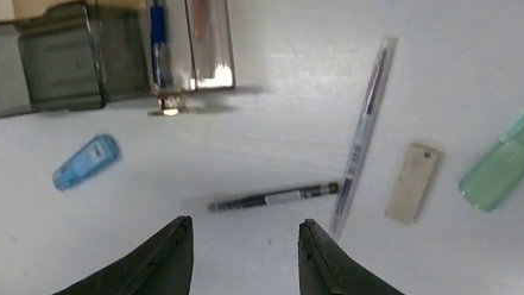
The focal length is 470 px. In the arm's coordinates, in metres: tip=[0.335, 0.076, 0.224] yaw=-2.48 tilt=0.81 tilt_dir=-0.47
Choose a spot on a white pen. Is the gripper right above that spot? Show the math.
White pen: pixel (361, 140)
Where the gripper would land: (377, 154)
Offset right in the image ~ -0.012 m
Offset up in the image ~ 0.009 m
Image right, in the arm's axes = (cos(yaw), sin(yaw)) = (cos(-2.48), sin(-2.48)) = (-0.789, -0.614)
Image up, in the arm's axes = (-sin(yaw), cos(yaw)) = (0.614, -0.789)
Move = offset right * image right + offset up * image up = -0.012 * (-0.789, -0.614) + 0.009 * (0.614, -0.789) = (0.015, 0.000) m
New position = tip + move = (0.335, 0.076) + (0.015, 0.000) = (0.350, 0.076) m
Distance to move = sqrt(0.015**2 + 0.000**2) = 0.015 m
Lined up (within 0.02 m)? 0.015 < 0.02, so yes
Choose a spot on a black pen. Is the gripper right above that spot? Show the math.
Black pen: pixel (284, 195)
Where the gripper would land: (377, 154)
Offset right in the image ~ -0.071 m
Offset up in the image ~ -0.036 m
Image right, in the arm's axes = (cos(yaw), sin(yaw)) = (cos(-2.48), sin(-2.48)) = (-0.789, -0.614)
Image up, in the arm's axes = (-sin(yaw), cos(yaw)) = (0.614, -0.789)
Move = offset right * image right + offset up * image up = -0.071 * (-0.789, -0.614) + (-0.036) * (0.614, -0.789) = (0.034, 0.072) m
New position = tip + move = (0.335, 0.076) + (0.034, 0.072) = (0.369, 0.148) m
Distance to move = sqrt(0.034**2 + 0.072**2) = 0.080 m
Lined up (within 0.02 m)? 0.080 >= 0.02, so no
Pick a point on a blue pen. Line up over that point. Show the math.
Blue pen: pixel (161, 63)
Where the gripper would land: (377, 154)
Offset right in the image ~ -0.177 m
Offset up in the image ~ 0.068 m
Image right, in the arm's axes = (cos(yaw), sin(yaw)) = (cos(-2.48), sin(-2.48)) = (-0.789, -0.614)
Image up, in the arm's axes = (-sin(yaw), cos(yaw)) = (0.614, -0.789)
Move = offset right * image right + offset up * image up = -0.177 * (-0.789, -0.614) + 0.068 * (0.614, -0.789) = (0.181, 0.055) m
New position = tip + move = (0.335, 0.076) + (0.181, 0.055) = (0.516, 0.131) m
Distance to move = sqrt(0.181**2 + 0.055**2) = 0.189 m
Lined up already (within 0.02 m)? 0.189 >= 0.02, so no
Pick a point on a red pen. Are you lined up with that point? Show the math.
Red pen: pixel (195, 1)
Where the gripper would land: (377, 154)
Offset right in the image ~ -0.143 m
Offset up in the image ~ 0.115 m
Image right, in the arm's axes = (cos(yaw), sin(yaw)) = (cos(-2.48), sin(-2.48)) = (-0.789, -0.614)
Image up, in the arm's axes = (-sin(yaw), cos(yaw)) = (0.614, -0.789)
Move = offset right * image right + offset up * image up = -0.143 * (-0.789, -0.614) + 0.115 * (0.614, -0.789) = (0.183, -0.003) m
New position = tip + move = (0.335, 0.076) + (0.183, -0.003) = (0.518, 0.073) m
Distance to move = sqrt(0.183**2 + (-0.003)**2) = 0.183 m
Lined up (within 0.02 m)? 0.183 >= 0.02, so no
